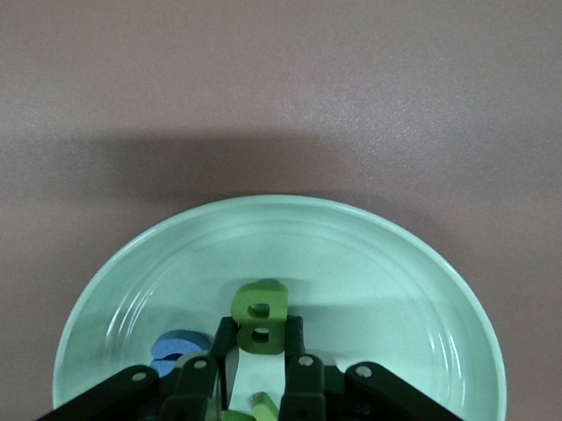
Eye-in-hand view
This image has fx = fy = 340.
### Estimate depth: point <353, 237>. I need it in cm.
roughly 15.0 centimetres

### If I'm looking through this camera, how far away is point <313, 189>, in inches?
roughly 6.1 inches

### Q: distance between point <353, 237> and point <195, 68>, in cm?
roughly 10.0 centimetres

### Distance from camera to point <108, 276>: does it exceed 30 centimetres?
no

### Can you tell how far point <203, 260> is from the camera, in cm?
roughly 15.8 centimetres

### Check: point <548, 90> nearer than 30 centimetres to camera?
yes

